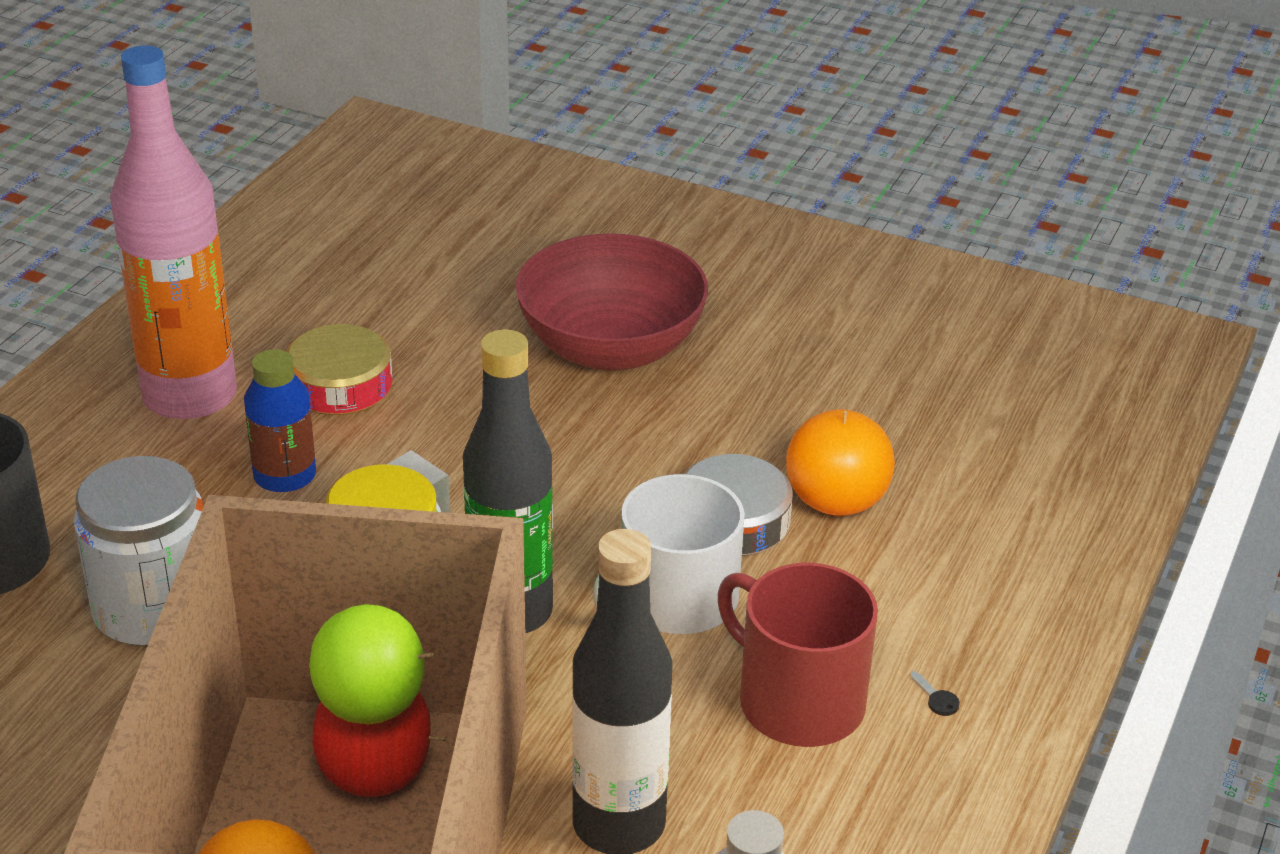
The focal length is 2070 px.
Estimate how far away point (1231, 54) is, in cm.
373.8
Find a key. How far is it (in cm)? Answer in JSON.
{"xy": [937, 697], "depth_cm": 140.8}
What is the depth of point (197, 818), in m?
1.29
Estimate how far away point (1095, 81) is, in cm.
364.6
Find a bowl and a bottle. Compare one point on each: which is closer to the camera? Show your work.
Bowl: pixel (611, 299), depth ≈ 176.7 cm
Bottle: pixel (279, 424), depth ≈ 153.3 cm
Depths: 153.3 < 176.7
Closer to the camera: bottle
